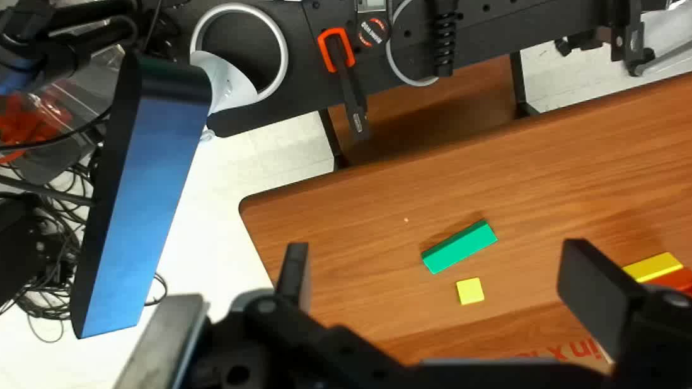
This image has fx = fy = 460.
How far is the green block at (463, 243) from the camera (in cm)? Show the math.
Actual size ≈ 9.0 cm
Edge pixels: (425, 264), (491, 229)
Size in pixels = √((491 − 425)² + (264 − 229)²) = 75 px
Distance = focal length × actual size ÷ size in pixels = 460 × 9.0 ÷ 75 = 55.2 cm
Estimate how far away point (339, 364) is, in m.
0.086
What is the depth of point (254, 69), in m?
0.450
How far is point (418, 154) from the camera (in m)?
0.530
